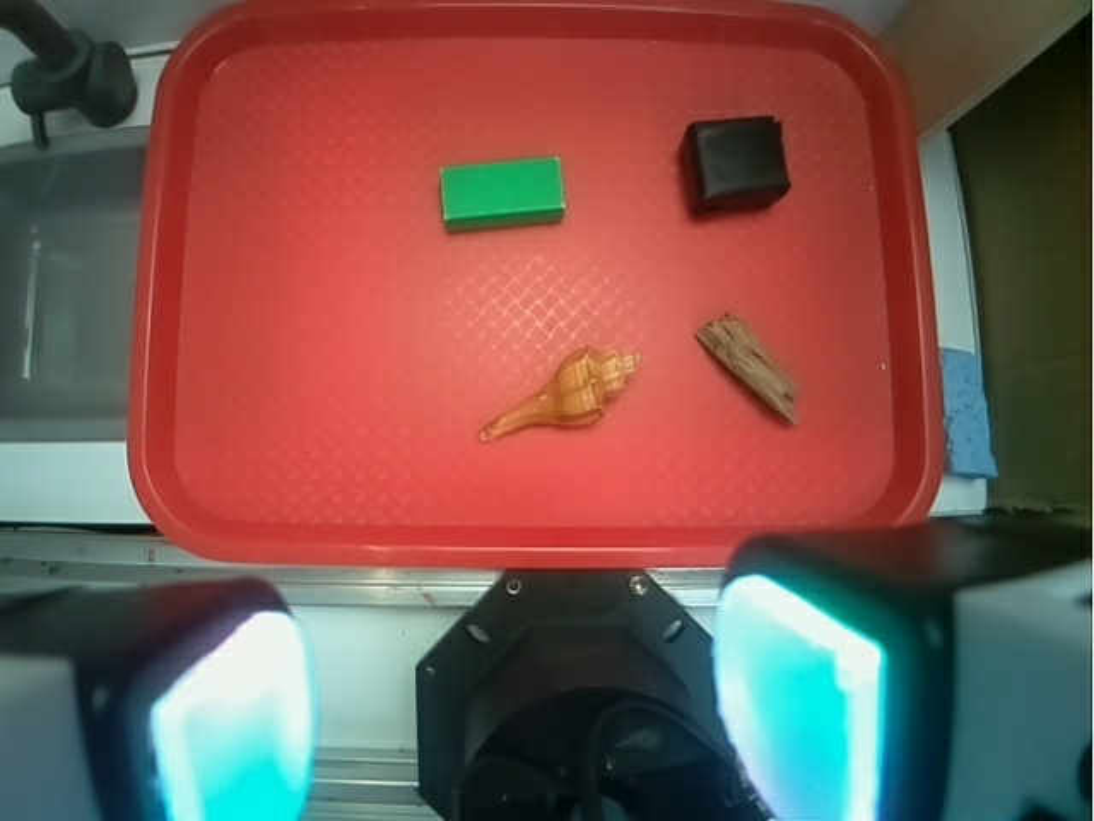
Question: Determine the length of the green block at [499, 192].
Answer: 0.062m

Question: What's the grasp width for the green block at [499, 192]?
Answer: 0.032m

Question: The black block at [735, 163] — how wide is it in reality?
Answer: 0.050m

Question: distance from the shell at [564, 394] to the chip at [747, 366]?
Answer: 0.093m

